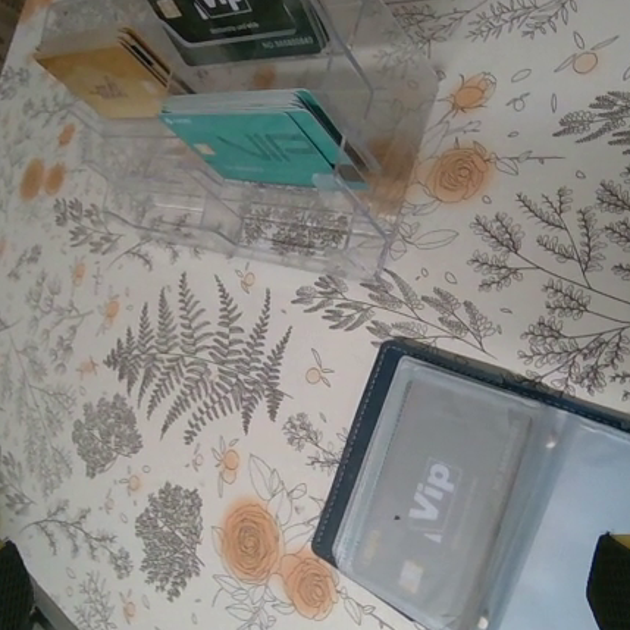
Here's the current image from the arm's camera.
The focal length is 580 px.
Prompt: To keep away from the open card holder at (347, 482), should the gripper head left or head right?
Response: left

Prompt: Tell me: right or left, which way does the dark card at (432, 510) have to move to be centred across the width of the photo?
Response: left

